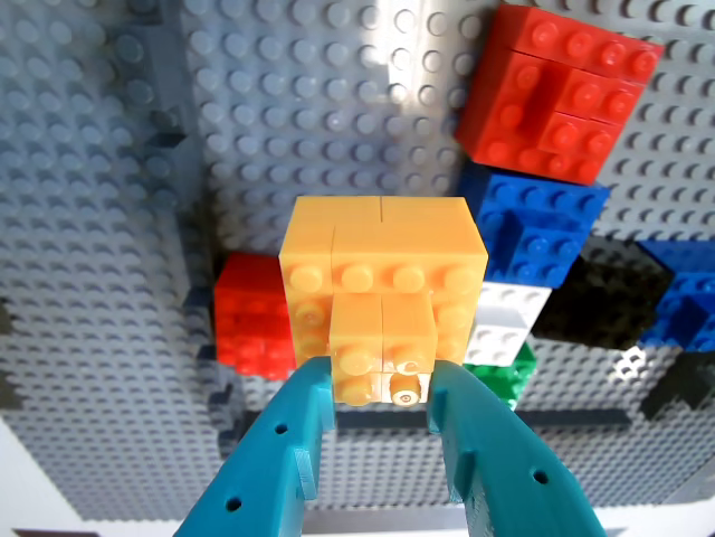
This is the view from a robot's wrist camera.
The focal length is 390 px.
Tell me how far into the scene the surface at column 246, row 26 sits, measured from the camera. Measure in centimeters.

The camera is 8.5 centimeters from the surface at column 246, row 26.

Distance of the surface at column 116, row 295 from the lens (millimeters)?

It's roughly 126 millimeters from the lens.

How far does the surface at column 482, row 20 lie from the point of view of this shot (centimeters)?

8.7 centimeters or so.

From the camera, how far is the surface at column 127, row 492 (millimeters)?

Roughly 210 millimeters from the viewpoint.

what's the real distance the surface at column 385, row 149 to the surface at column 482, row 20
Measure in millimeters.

~35 millimeters

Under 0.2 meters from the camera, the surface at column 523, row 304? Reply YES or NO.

YES

